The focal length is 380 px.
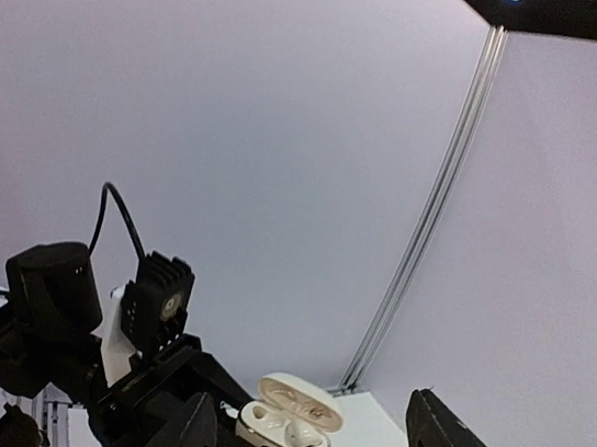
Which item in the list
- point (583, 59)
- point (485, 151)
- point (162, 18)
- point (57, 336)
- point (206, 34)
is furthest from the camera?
point (485, 151)

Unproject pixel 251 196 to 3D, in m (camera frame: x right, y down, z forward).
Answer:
(-0.075, -0.043, 0.601)

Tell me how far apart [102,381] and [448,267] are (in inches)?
27.65

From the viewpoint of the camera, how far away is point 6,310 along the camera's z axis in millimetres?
253

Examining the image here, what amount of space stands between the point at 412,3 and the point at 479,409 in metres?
0.786

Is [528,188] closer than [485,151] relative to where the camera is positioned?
Yes

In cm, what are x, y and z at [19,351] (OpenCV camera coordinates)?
(-22.3, 10.2, 23.0)

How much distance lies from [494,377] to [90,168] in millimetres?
777

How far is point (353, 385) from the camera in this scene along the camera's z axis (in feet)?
3.011

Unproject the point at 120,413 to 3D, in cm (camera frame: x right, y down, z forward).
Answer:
(-10.2, 10.9, 17.9)

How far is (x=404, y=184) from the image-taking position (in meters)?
0.742

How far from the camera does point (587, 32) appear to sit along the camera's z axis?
2.133 meters

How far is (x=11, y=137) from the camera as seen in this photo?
395mm

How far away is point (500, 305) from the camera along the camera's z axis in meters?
0.632

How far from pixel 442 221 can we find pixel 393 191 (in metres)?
0.147

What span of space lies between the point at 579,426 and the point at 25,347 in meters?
0.763

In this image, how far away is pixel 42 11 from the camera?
351 millimetres

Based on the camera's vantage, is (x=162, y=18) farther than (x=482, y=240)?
No

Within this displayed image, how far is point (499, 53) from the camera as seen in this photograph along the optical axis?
2.240ft

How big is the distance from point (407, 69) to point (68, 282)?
63.7 cm

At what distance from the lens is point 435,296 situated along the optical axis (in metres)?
0.770

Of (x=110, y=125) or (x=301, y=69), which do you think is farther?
(x=301, y=69)

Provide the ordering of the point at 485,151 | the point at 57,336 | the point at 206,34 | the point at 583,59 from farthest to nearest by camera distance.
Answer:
1. the point at 485,151
2. the point at 583,59
3. the point at 206,34
4. the point at 57,336
